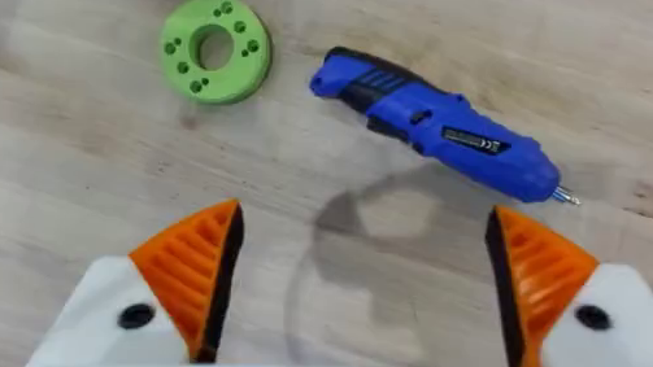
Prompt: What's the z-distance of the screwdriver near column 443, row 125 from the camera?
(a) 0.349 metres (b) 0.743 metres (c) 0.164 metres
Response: (a) 0.349 metres

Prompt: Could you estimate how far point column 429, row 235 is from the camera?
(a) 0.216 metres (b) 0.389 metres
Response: (b) 0.389 metres

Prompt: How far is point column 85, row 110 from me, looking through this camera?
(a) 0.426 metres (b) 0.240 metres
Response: (a) 0.426 metres

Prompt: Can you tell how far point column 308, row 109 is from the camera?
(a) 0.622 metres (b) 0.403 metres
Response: (b) 0.403 metres

